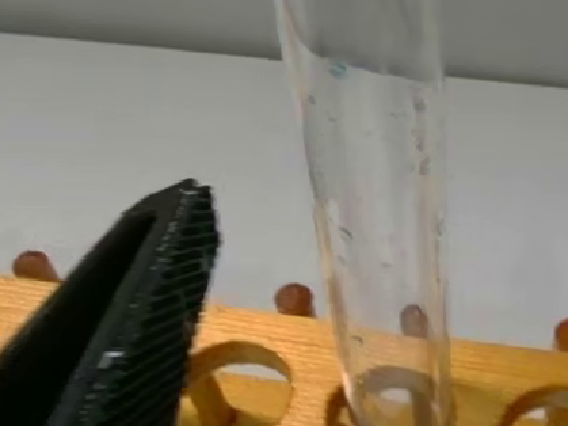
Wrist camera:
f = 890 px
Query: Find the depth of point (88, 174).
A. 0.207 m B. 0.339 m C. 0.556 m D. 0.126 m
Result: B
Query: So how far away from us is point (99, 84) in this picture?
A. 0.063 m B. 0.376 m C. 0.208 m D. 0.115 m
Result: B
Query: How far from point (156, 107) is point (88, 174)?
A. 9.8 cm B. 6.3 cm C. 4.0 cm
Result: C
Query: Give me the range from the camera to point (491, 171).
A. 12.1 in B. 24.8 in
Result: A
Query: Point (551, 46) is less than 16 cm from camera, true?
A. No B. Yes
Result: A
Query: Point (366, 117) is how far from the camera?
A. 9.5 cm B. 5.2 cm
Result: A
